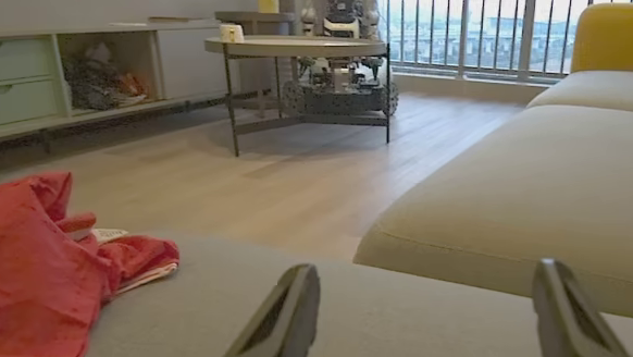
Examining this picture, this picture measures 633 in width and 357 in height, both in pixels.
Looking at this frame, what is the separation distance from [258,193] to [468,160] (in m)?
1.102

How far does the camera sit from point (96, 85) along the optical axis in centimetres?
270.6

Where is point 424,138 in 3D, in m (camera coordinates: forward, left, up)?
(2.713, -0.549, 0.203)

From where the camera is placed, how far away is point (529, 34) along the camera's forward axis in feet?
12.516

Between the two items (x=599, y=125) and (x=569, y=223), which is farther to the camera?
(x=599, y=125)

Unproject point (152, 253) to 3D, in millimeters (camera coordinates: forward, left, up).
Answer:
(528, 149, -70)

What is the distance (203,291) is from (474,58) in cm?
397.3

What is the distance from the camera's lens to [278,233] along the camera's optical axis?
63.20 inches

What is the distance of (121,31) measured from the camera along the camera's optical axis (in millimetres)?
2574

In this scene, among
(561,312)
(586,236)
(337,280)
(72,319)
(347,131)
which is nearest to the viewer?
(561,312)

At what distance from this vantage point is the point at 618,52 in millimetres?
2533

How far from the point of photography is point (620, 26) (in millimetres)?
2513

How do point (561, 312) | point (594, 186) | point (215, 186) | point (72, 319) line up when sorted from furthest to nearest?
point (215, 186), point (594, 186), point (72, 319), point (561, 312)

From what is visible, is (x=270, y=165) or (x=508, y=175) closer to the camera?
(x=508, y=175)

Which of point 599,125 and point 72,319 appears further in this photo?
point 599,125

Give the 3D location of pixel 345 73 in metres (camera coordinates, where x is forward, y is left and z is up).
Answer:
(3.328, -0.183, 0.625)

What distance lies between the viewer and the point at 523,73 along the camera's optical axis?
3.898 m

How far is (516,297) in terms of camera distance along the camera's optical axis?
467 mm

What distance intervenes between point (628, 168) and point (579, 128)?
322mm

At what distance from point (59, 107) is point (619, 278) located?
7.619 feet

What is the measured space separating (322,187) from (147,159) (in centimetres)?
82.7

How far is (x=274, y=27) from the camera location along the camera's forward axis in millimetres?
3336

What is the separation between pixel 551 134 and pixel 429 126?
6.106ft
